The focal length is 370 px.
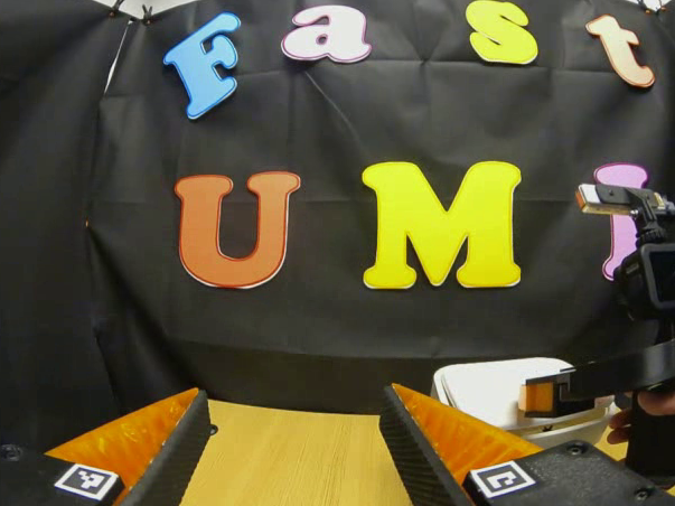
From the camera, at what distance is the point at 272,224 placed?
85.0cm

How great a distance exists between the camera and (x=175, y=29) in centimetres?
83.8

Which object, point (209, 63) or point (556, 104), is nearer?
point (556, 104)

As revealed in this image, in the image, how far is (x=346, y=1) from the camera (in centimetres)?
79.9

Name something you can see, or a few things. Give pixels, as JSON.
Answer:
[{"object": "bin", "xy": [489, 390]}]

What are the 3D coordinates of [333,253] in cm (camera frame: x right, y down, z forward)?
(-1.0, 0.2, 83.5)

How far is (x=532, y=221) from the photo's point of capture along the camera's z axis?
0.747 metres

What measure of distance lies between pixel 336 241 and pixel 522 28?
0.875 m

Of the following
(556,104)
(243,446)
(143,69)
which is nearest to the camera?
(243,446)

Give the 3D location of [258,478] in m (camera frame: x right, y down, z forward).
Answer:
(-0.126, 0.446, 0.495)

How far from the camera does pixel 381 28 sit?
794mm

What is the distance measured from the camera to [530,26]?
2.346ft

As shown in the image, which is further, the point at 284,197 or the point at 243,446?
the point at 284,197

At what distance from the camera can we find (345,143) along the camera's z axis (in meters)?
0.817

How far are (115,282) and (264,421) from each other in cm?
60.2

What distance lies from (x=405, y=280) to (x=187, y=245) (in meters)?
0.560

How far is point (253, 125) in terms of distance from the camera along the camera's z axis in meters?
0.855

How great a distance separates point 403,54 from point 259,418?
1.070 metres
